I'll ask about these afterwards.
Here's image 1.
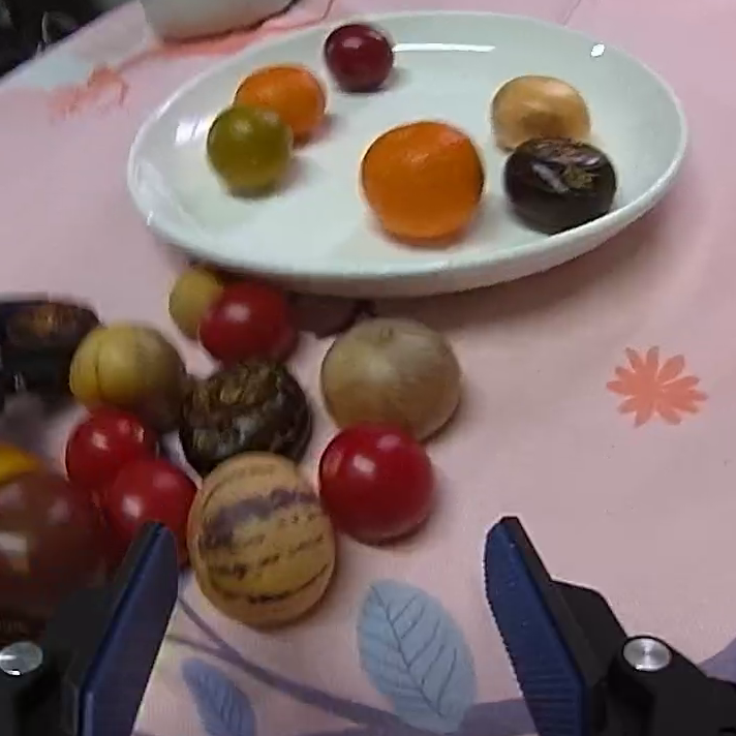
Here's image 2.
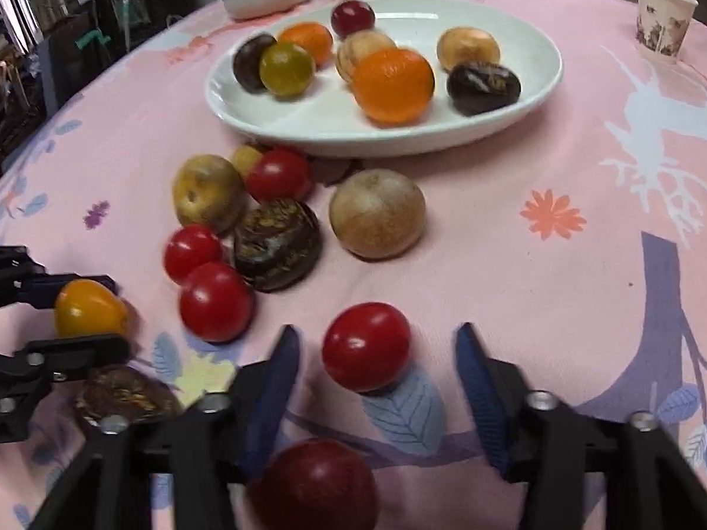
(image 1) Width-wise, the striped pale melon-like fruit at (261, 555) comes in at 3.6 centimeters.
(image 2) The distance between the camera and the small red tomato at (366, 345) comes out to 11.0 centimeters.
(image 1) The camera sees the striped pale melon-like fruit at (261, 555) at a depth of 13.9 centimeters.
